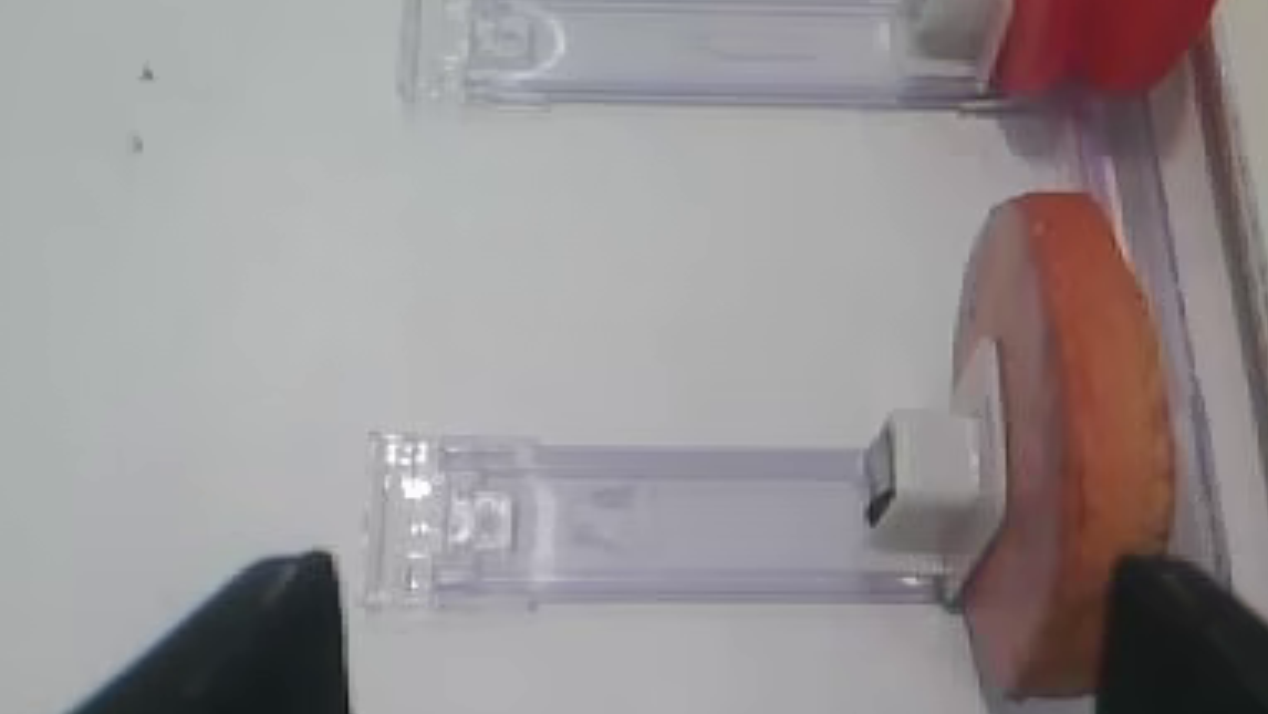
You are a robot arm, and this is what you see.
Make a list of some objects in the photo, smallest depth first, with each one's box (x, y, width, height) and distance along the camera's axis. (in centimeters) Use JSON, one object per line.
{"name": "brown toy patty", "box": [956, 193, 219, 504], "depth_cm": 26.8}
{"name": "clear plastic rail", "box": [362, 435, 581, 173], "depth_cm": 35.1}

